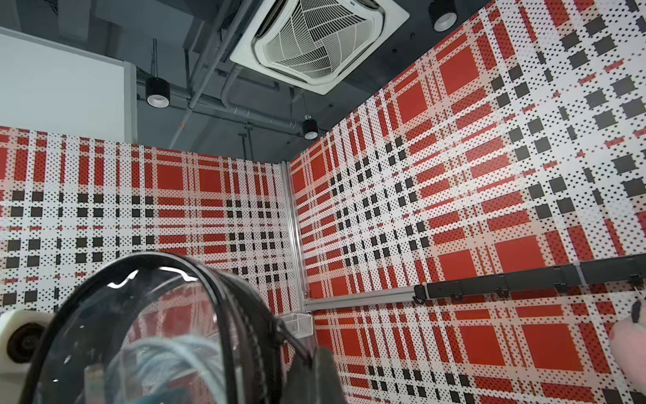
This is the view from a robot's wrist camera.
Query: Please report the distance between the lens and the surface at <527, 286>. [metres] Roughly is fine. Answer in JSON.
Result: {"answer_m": 0.49}
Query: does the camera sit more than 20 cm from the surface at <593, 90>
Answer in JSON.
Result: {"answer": true}
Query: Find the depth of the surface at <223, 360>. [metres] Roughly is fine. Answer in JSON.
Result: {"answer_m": 0.08}
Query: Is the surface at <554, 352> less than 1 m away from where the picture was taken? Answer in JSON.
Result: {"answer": true}
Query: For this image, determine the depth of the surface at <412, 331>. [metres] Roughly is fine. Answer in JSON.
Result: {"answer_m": 0.69}
